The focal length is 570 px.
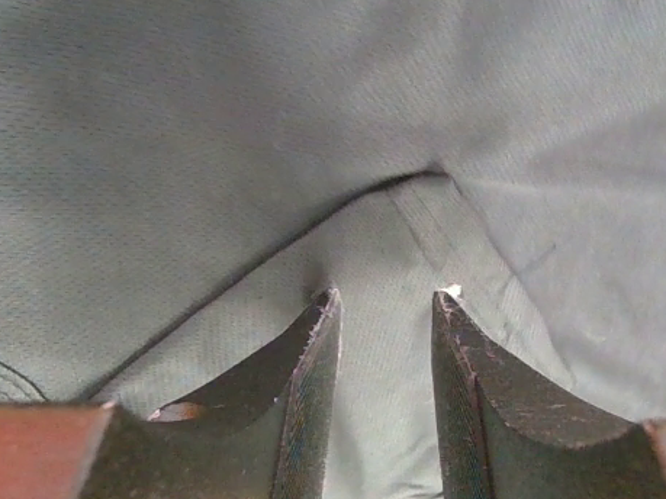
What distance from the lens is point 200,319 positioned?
5.90 inches

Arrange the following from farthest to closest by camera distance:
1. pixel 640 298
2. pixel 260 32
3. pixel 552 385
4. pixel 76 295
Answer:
pixel 640 298 > pixel 76 295 > pixel 260 32 > pixel 552 385

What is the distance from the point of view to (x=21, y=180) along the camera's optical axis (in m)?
0.115

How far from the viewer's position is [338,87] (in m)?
0.121

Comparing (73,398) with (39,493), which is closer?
(39,493)

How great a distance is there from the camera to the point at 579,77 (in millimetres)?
138

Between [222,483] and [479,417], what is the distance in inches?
1.60

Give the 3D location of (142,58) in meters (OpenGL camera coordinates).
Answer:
(-0.035, 0.035, -0.107)

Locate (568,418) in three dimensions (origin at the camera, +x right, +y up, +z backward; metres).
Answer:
(0.031, -0.022, -0.072)

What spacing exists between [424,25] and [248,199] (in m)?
0.055

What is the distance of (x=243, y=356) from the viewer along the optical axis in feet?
0.534

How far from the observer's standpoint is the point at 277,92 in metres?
0.118

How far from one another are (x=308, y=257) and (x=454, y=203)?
42mm

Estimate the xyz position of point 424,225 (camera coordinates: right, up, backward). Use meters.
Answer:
(0.025, 0.007, -0.153)

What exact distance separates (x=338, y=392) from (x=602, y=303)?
104 mm

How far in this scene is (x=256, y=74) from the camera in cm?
11.4

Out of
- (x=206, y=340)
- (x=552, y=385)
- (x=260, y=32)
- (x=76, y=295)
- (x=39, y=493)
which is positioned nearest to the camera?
(x=39, y=493)

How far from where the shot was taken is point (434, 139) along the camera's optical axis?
0.137 m

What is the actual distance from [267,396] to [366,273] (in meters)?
0.078

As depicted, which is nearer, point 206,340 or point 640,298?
point 206,340

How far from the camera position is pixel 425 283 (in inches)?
6.58

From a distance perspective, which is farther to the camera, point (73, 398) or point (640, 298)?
point (640, 298)

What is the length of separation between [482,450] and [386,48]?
3.28 inches
